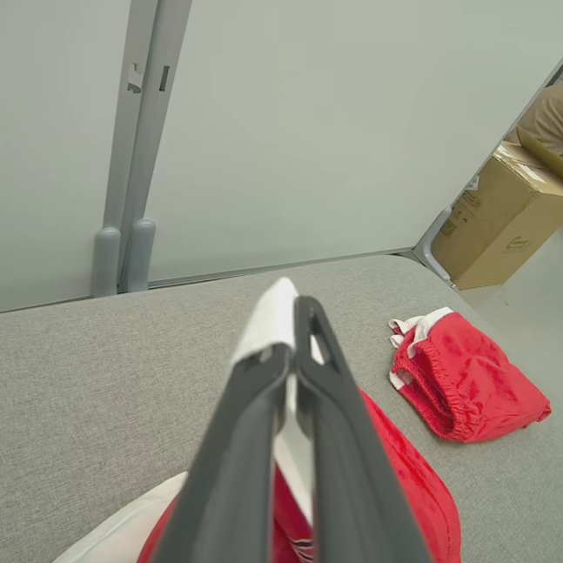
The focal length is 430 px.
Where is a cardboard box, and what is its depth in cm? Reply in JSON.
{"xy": [527, 197], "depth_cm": 118.1}
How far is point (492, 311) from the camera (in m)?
1.434
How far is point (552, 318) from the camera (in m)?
1.539
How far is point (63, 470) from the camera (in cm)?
28.6
